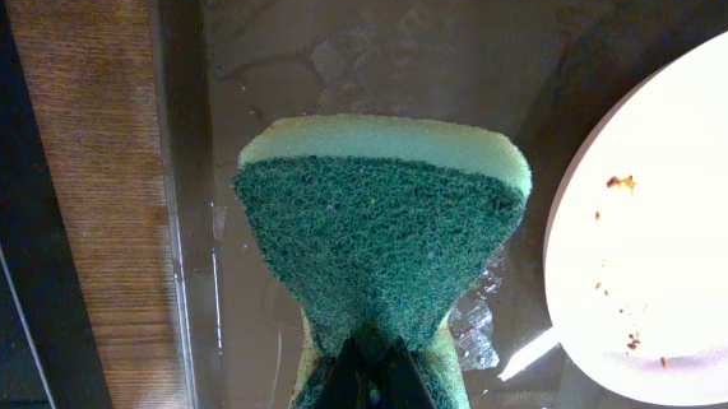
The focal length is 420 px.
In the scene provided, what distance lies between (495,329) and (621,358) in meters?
0.07

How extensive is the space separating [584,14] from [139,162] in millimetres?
196

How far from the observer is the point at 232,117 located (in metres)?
0.17

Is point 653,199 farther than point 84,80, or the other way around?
point 653,199

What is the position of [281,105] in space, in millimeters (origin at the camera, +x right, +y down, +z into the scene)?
(-34, -41, 174)

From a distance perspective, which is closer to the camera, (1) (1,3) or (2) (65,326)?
(1) (1,3)

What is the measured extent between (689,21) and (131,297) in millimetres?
278

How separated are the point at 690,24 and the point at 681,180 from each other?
0.223 ft

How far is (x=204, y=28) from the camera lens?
16.4 cm

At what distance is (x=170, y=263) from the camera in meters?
0.20

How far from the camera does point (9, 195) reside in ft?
0.50

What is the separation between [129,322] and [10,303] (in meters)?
0.05

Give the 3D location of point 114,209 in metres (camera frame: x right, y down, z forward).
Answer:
(-0.112, 0.002, 0.188)

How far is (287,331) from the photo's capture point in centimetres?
21.1

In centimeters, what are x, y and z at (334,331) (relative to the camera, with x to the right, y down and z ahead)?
(-0.7, 2.9, 9.3)

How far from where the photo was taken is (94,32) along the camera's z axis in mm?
164

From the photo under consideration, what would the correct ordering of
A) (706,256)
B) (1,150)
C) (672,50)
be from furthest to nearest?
(706,256)
(672,50)
(1,150)

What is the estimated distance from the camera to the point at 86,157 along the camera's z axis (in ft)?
0.59

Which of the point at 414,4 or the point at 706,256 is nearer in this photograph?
the point at 414,4

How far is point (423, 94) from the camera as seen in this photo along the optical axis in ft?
0.57

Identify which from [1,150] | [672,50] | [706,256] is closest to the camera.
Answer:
[1,150]

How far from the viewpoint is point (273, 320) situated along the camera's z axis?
208mm
